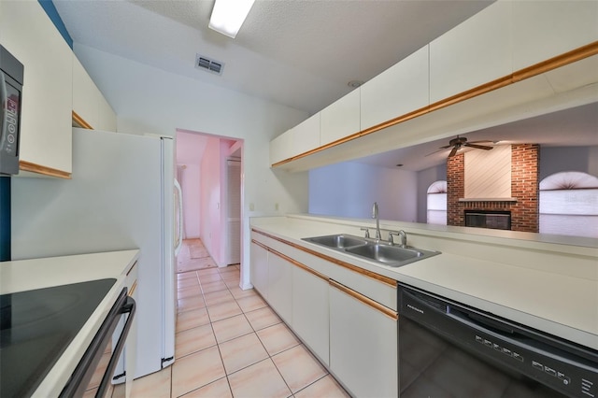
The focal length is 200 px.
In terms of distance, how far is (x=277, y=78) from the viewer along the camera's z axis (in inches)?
98.5

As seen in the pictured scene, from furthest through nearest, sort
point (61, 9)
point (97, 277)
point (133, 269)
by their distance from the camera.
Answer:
point (61, 9)
point (133, 269)
point (97, 277)

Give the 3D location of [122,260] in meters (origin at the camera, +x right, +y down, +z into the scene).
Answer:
(-1.05, 0.36, 1.21)

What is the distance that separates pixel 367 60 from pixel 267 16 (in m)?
1.11

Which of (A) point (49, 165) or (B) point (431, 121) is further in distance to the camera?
(B) point (431, 121)

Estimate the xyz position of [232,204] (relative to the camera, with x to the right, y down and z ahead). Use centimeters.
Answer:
(-129, 10, 394)

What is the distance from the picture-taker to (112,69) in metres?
2.14

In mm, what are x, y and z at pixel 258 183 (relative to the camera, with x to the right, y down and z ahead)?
(-603, -229, 3020)

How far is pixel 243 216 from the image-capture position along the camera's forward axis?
292cm

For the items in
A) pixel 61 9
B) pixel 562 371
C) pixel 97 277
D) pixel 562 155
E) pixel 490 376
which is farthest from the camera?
pixel 562 155

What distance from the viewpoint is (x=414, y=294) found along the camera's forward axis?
2.93 ft

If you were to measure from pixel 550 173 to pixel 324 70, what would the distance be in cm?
548

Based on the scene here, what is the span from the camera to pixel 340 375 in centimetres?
130

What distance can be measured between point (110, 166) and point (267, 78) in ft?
6.29

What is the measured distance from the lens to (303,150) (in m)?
2.37

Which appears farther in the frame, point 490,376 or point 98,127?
point 98,127

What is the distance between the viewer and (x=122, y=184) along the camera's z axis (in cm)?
143

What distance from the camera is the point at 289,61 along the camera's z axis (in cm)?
218

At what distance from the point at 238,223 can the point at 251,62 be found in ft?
8.90

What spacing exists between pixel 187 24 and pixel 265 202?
208 cm

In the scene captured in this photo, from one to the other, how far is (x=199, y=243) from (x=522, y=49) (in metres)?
6.94

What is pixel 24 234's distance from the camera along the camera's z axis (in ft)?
3.96

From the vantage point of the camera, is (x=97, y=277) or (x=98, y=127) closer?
(x=97, y=277)
